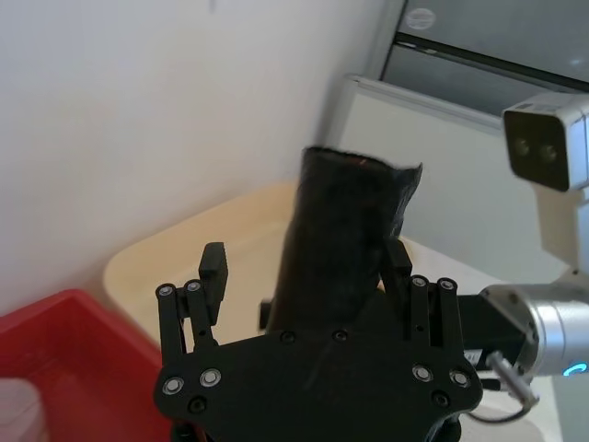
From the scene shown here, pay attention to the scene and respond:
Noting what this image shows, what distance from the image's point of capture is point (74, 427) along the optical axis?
0.976 ft

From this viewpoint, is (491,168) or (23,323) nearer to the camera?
(23,323)

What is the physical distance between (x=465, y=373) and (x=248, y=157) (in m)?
0.541

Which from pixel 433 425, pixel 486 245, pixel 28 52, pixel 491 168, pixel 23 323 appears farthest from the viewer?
pixel 486 245

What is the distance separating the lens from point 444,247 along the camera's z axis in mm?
1015

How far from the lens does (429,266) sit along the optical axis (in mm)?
667

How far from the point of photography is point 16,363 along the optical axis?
11.64 inches

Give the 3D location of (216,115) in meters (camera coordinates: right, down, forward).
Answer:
(-0.101, -0.139, 0.472)

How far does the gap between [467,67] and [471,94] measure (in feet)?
0.244

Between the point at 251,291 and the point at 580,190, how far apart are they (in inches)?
16.27

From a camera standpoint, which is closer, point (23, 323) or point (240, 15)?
point (23, 323)

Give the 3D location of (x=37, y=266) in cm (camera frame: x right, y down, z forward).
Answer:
(-22.5, 3.9, 31.5)

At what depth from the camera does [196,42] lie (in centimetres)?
37.7

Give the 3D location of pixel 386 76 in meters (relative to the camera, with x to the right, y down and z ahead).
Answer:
(0.281, -0.443, 1.099)

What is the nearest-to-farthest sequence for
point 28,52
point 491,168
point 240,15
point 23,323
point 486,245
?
point 28,52 < point 23,323 < point 240,15 < point 491,168 < point 486,245

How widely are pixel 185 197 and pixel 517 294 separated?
0.398 metres

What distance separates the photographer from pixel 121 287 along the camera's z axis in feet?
1.265

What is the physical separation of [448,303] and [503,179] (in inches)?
34.76

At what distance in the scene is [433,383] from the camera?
0.361 ft

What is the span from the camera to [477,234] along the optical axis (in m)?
0.967

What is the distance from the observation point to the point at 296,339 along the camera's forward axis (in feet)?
0.407

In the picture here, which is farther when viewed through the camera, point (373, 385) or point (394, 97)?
point (394, 97)

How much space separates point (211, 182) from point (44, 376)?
308 mm
